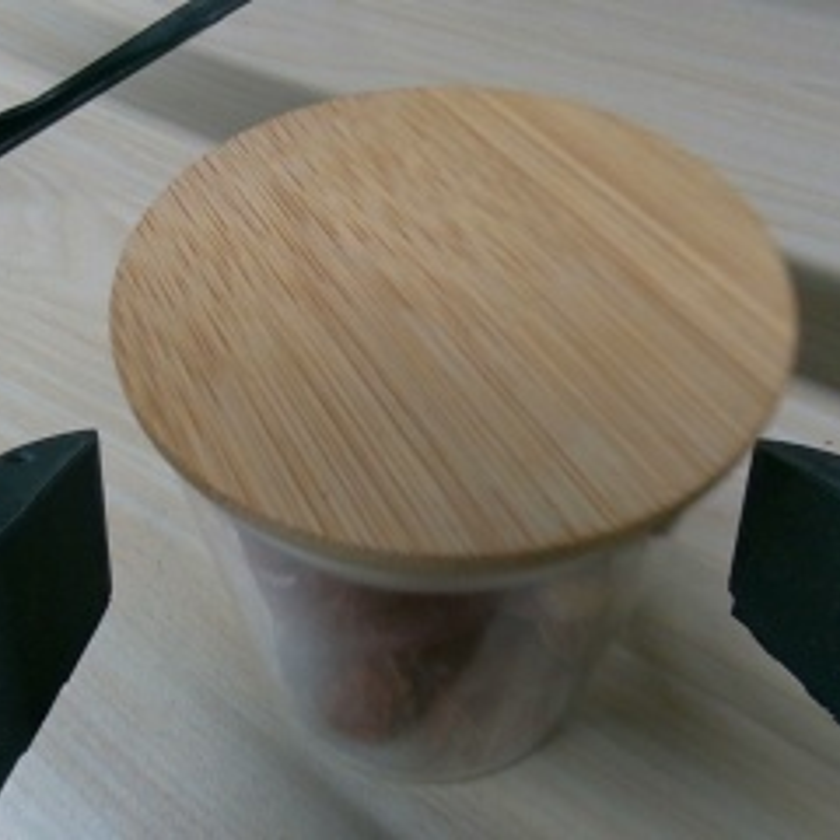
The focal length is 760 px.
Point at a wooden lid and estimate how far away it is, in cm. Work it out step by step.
Pixel: (456, 320)
Edges: (113, 330), (796, 330)
Apparent size = 796 − 113 = 683 px
Real size ≈ 6.4 cm
Depth = focal length × real size ÷ apparent size = 760 × 6.4 ÷ 683 = 7.1 cm
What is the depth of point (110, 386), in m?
0.19
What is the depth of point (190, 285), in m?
0.08
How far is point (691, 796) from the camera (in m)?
0.12
